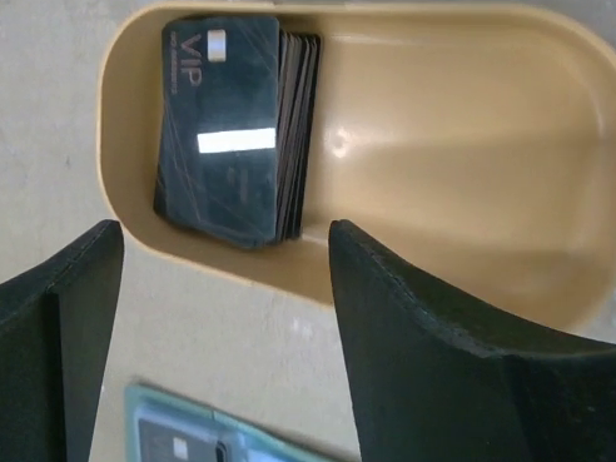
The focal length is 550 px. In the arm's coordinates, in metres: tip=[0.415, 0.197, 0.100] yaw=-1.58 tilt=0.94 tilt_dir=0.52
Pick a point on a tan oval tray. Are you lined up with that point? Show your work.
Tan oval tray: at (490, 179)
Where the gripper would land, going straight down: (342, 192)
Offset right in the image ≈ 0.054 m
Offset up in the image ≈ 0.008 m
Image right, in the arm's axes = (cos(yaw), sin(yaw)) = (cos(-1.58), sin(-1.58)) = (-0.009, -1.000)
Image up, in the arm's axes = (-sin(yaw), cos(yaw)) = (1.000, -0.009)
Move = offset right * image right + offset up * image up = 0.054 * (-0.009, -1.000) + 0.008 * (1.000, -0.009) = (0.008, -0.054) m
Goal = tip + move = (0.415, 0.197) + (0.008, -0.054) = (0.423, 0.143) m
Length of the move = sqrt(0.008^2 + (-0.054)^2) = 0.055 m
Lined up (within 0.02 m)? 0.055 >= 0.02, so no
